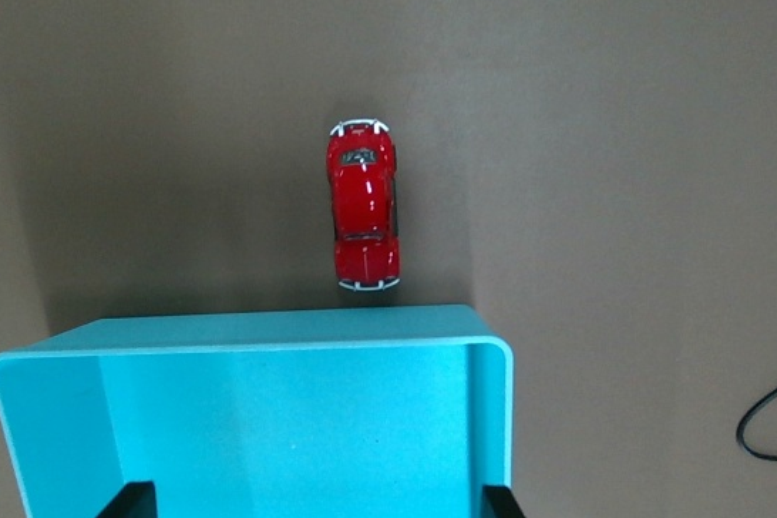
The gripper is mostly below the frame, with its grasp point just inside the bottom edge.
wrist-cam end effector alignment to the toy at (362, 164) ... right by 14 millimetres; up by 123 millimetres
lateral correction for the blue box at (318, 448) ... left
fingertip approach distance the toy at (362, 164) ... 207 millimetres
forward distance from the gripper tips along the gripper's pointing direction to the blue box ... 274 millimetres
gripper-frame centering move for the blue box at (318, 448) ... left by 21 millimetres; down by 95 millimetres
